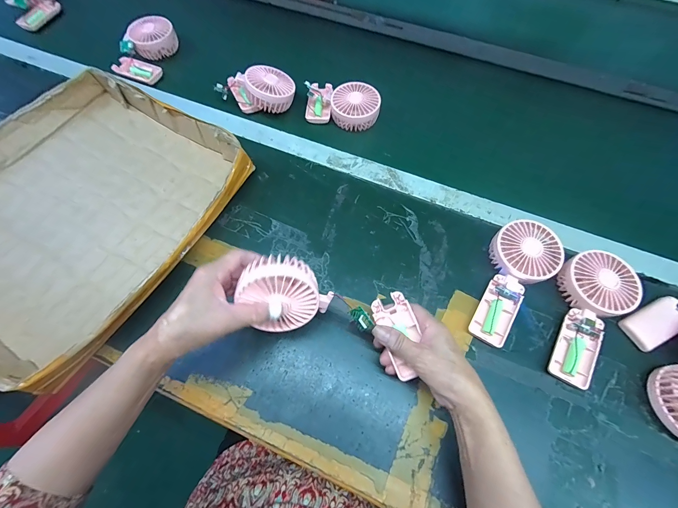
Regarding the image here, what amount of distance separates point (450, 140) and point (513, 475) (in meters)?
0.75

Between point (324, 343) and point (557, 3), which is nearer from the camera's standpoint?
point (324, 343)

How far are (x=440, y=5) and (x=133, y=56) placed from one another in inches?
36.35

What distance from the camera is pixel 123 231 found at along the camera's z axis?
46.0cm

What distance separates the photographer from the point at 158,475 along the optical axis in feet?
3.22

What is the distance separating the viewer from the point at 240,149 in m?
0.45

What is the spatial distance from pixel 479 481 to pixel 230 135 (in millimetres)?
525

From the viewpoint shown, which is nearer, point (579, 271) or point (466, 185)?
point (579, 271)

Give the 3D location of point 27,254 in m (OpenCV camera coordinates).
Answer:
(-0.446, 0.000, 0.437)

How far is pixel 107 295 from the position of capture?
0.41 meters

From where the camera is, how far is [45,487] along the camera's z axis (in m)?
0.25

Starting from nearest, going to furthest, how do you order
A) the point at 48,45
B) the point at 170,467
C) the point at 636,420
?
1. the point at 636,420
2. the point at 48,45
3. the point at 170,467

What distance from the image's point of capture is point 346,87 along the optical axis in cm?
55.8

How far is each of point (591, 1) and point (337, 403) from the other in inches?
45.54

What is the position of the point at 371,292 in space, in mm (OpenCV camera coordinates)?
(46, 54, 427)

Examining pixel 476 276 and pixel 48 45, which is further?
pixel 48 45

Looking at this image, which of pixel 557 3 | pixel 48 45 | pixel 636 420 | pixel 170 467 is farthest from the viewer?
pixel 170 467

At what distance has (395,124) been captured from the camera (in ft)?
2.69

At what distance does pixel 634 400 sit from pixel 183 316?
1.742 ft

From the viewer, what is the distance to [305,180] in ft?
1.68

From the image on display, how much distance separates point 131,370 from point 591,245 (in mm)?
595

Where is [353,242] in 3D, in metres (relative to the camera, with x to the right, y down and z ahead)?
(0.022, -0.018, 0.463)

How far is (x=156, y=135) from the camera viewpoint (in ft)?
1.78
